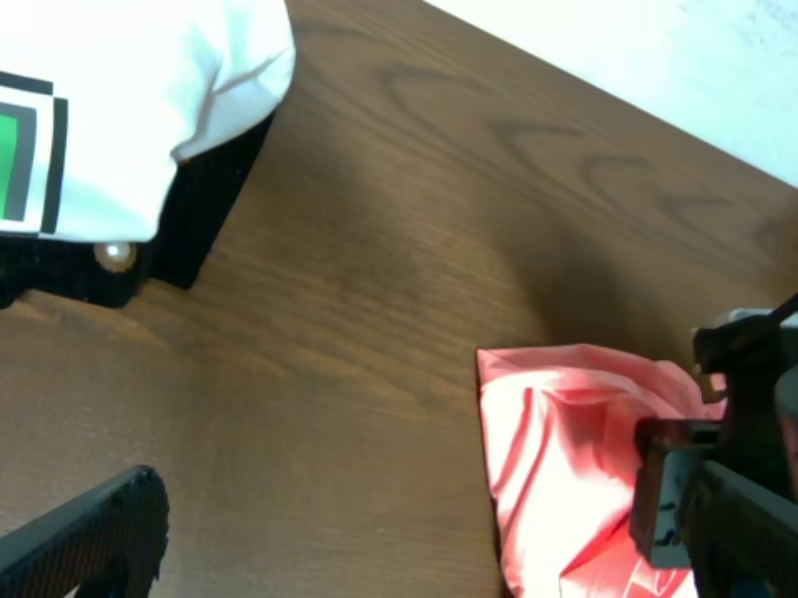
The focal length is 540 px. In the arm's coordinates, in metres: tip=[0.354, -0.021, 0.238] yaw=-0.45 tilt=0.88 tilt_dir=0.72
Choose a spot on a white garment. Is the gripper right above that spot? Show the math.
White garment: at (167, 72)
Going straight down, the gripper lands at: (227, 484)
Offset right in the picture ≈ -0.062 m
Offset up in the picture ≈ 0.191 m
Picture right, in the arm's axes = (cos(yaw), sin(yaw)) = (cos(-0.45), sin(-0.45)) = (0.900, -0.435)
Picture up, in the arm's axes = (-sin(yaw), cos(yaw)) = (0.435, 0.900)
Move = offset right × picture right + offset up × picture up = -0.062 × (0.900, -0.435) + 0.191 × (0.435, 0.900) = (0.027, 0.199) m
Goal = tip + move = (0.354, -0.021) + (0.027, 0.199) = (0.381, 0.178) m
Length of the move = √(0.027² + 0.199²) = 0.201 m
Lined up (within 0.02 m)? 0.201 ≥ 0.02, so no
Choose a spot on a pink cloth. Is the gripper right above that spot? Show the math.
Pink cloth: at (569, 396)
Going straight down, the gripper lands at: (227, 484)
Offset right in the picture ≈ 0.211 m
Offset up in the picture ≈ 0.060 m
Picture right, in the arm's axes = (cos(yaw), sin(yaw)) = (cos(-0.45), sin(-0.45)) = (0.900, -0.435)
Picture up, in the arm's axes = (-sin(yaw), cos(yaw)) = (0.435, 0.900)
Move = offset right × picture right + offset up × picture up = 0.211 × (0.900, -0.435) + 0.060 × (0.435, 0.900) = (0.216, -0.038) m
Goal = tip + move = (0.354, -0.021) + (0.216, -0.038) = (0.570, -0.059) m
Length of the move = √(0.216² + (-0.038)²) = 0.219 m
Lined up (within 0.02 m)? 0.219 ≥ 0.02, so no
